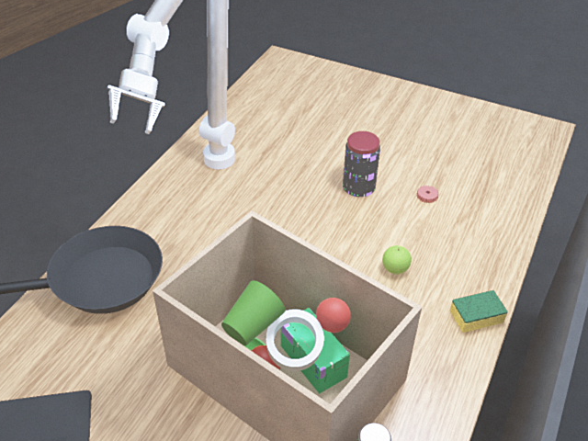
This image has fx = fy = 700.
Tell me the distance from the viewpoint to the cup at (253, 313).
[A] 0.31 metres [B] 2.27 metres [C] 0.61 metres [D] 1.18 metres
D
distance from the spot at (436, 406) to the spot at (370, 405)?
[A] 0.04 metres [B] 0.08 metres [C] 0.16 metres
C
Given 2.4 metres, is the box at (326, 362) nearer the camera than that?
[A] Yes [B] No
A
